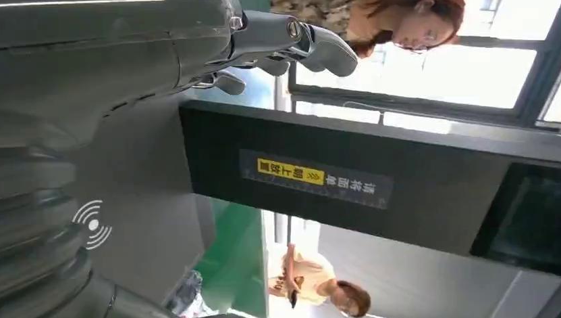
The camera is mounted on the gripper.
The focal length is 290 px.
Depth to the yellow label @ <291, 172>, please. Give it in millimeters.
378

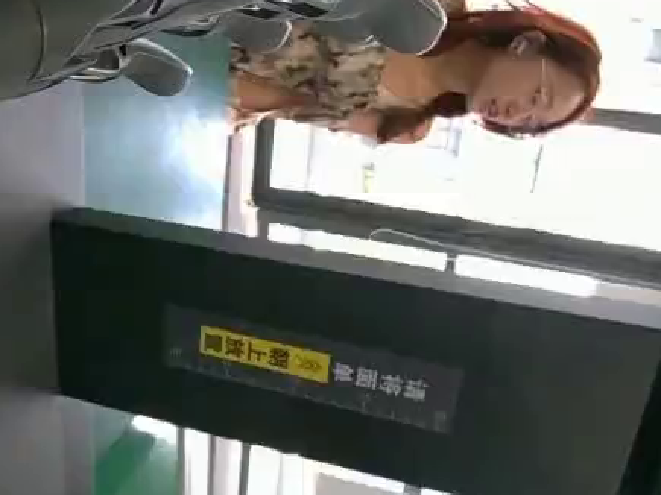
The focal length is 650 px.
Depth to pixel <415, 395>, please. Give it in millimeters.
413

